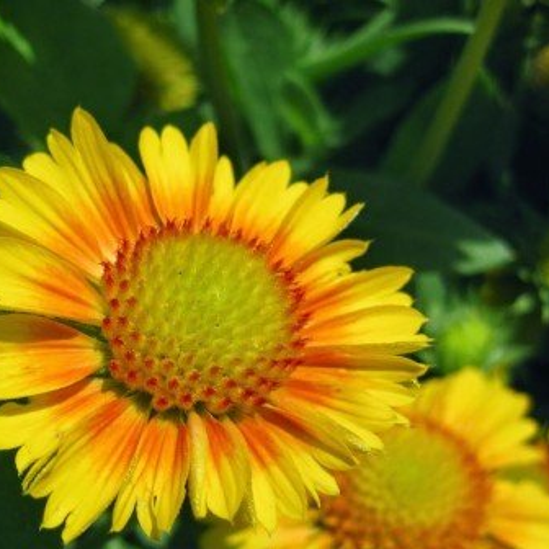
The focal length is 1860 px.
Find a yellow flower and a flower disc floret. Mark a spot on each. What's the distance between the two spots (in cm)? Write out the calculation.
Yellow flower: at (175, 330), depth ≈ 26.5 cm
Flower disc floret: at (200, 322), depth ≈ 26.6 cm
Offset in the image plane ≈ 0.4 cm
Depth offset = 26.6 − 26.5 = 0.1 cm
Distance = √(offset in the image plane² + depth offset²) = √(0.4² + 0.1²) = 0.4 cm
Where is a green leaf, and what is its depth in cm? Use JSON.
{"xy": [417, 227], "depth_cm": 31.4}
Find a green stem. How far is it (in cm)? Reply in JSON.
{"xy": [379, 43], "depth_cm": 33.5}
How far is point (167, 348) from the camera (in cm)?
26.4
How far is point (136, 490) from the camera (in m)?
0.251
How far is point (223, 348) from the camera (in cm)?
26.7
